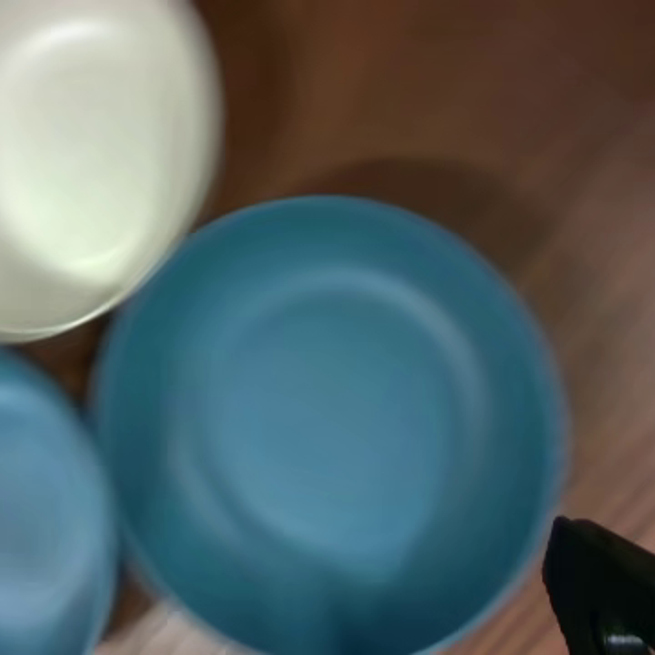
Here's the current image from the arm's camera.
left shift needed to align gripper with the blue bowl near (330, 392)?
No.
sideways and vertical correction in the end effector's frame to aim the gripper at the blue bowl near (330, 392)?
0.025 m right, then 0.083 m down.
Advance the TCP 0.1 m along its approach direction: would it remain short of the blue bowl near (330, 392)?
Yes.
